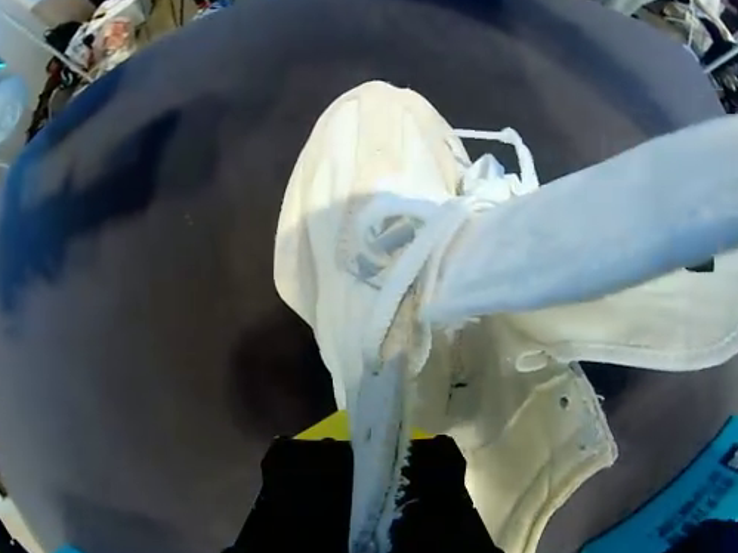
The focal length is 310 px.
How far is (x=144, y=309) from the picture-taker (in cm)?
19.5

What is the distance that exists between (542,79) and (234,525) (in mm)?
469

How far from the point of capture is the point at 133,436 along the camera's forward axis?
18.8 centimetres

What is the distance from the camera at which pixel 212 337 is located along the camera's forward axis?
0.19 metres

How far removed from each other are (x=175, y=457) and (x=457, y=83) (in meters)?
0.38

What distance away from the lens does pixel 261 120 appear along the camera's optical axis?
7.96 inches

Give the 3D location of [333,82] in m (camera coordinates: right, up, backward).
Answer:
(-0.026, 0.148, -0.204)

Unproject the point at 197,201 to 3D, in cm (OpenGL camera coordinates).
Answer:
(-12.4, 5.5, -19.9)

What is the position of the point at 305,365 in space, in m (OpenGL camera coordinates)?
(-0.041, -0.057, -0.192)

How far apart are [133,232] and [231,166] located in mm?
100

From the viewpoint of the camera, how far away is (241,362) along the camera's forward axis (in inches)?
7.56

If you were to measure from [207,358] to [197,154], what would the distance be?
15.3 centimetres

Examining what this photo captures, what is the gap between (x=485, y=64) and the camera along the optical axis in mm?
205

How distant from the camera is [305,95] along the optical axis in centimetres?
20.3

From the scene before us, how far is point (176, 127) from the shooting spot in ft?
0.67

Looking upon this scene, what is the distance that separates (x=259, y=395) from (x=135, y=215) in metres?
0.17

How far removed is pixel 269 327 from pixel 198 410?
0.09m

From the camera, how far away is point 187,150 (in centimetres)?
20.1
